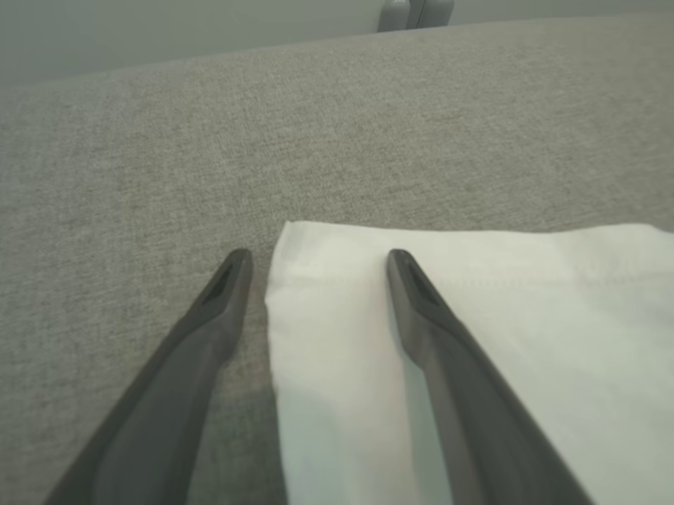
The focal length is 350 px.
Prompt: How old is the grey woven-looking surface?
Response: I can't tell its age from the photo.

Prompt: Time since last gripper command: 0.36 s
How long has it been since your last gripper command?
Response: 0.36 s

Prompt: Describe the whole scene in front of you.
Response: A piece of white cloth with a stitched seam near its edge lies on a grey, woven-looking surface. My two dark gripper fingers reach in from the bottom, one beside the cloth's left edge and the other over the cloth. Along the top is a plain greenish-grey strip, with part of a small grey object in view.

Prompt: Find the depth of the point at (522, 315). Use a full sentence.
Response: From where the picture was taken, the point at (522, 315) is about 10.5 centimeters away.

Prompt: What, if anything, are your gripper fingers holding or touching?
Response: One finger seems to touch white cloth; no clear grip.

